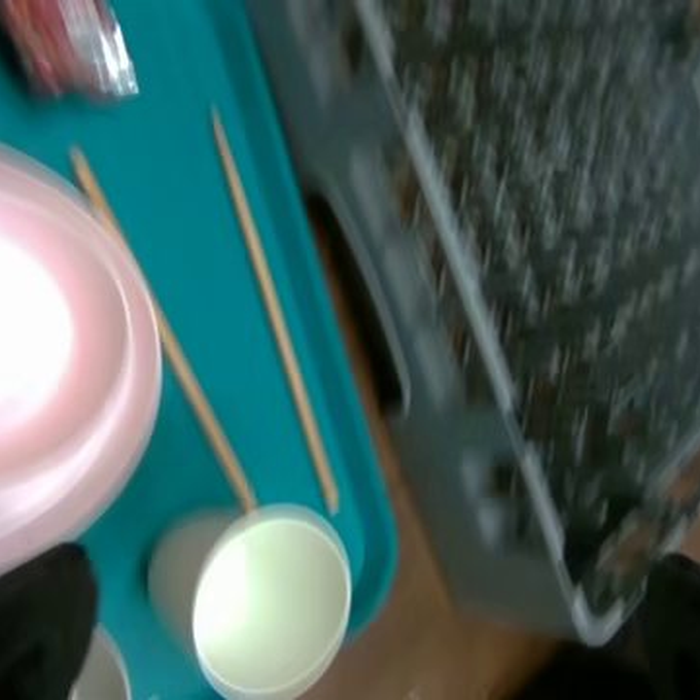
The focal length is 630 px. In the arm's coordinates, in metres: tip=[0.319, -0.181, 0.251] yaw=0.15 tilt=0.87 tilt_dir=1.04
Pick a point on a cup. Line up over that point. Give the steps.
Cup: pixel (249, 576)
Going straight down, the gripper lands at: (51, 501)
Offset right in the image ≈ 0.074 m
Offset up in the image ≈ -0.031 m
Image right, in the arm's axes = (cos(yaw), sin(yaw)) = (cos(0.15), sin(0.15)) = (0.989, 0.149)
Image up, in the arm's axes = (-sin(yaw), cos(yaw)) = (-0.149, 0.989)
Move = offset right × image right + offset up × image up = 0.074 × (0.989, 0.149) + (-0.031) × (-0.149, 0.989) = (0.078, -0.020) m
Goal = tip + move = (0.319, -0.181) + (0.078, -0.020) = (0.397, -0.201) m
Length of the move = √(0.078² + (-0.020)²) = 0.081 m
Lined up before the move (within 0.02 m)? 0.081 ≥ 0.02, so no
